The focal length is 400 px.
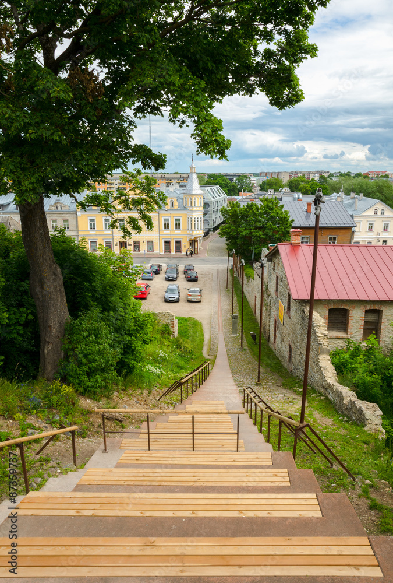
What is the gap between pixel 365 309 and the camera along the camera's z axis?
19688 millimetres

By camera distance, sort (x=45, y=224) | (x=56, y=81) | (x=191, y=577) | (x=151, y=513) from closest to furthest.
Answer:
(x=191, y=577), (x=151, y=513), (x=56, y=81), (x=45, y=224)

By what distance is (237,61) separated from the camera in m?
11.3

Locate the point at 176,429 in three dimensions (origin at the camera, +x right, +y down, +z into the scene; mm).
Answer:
(-511, 3453, 9961)

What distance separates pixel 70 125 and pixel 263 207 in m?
35.5

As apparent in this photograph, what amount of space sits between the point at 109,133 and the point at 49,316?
17.0 feet

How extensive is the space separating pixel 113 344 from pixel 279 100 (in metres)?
9.35

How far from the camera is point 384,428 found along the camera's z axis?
39.4 ft

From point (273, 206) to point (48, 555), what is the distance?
4189 centimetres

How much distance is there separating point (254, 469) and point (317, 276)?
49.6 feet

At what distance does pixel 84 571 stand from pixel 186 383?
12.1 m

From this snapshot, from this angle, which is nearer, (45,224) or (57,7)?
(57,7)

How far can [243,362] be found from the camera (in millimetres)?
25062

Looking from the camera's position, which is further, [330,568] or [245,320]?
[245,320]

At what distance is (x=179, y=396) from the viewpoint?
52.7 ft

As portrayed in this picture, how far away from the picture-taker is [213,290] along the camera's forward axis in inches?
1817

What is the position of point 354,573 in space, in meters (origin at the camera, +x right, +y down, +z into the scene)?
(1.67, 2.99, 4.21)

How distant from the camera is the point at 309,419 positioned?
13055 millimetres

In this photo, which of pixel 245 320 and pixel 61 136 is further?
pixel 245 320

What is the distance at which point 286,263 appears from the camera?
70.3ft

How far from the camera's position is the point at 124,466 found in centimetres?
723

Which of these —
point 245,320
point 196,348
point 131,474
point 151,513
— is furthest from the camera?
point 245,320

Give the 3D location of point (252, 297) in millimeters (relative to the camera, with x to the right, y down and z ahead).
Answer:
(5145, 504, 36188)
